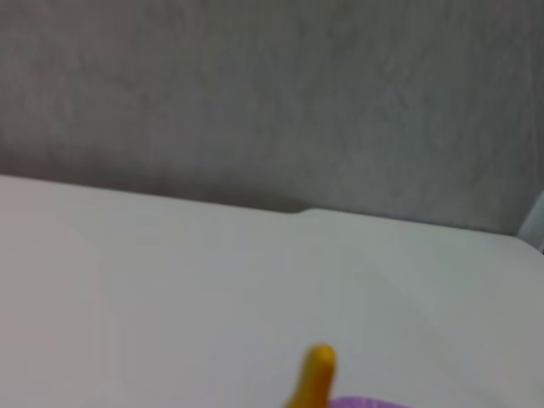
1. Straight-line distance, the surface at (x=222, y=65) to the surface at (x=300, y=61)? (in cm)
7.8 cm
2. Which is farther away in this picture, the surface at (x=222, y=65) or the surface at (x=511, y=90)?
The surface at (x=511, y=90)
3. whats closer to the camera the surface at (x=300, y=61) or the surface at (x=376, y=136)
The surface at (x=300, y=61)
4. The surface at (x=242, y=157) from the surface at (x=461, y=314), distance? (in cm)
26.5 cm
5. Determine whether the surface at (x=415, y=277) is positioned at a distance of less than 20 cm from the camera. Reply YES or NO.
NO
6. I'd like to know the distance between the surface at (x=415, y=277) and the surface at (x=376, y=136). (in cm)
16.5 cm
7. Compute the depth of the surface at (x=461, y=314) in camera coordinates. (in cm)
49.2 cm
